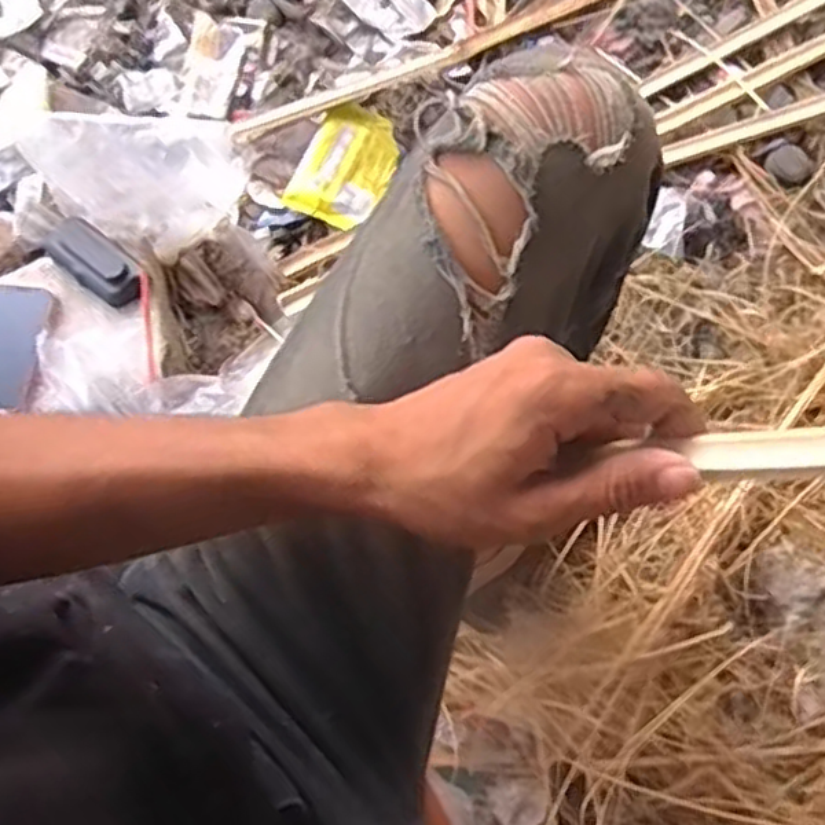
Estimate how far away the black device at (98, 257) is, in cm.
87.4
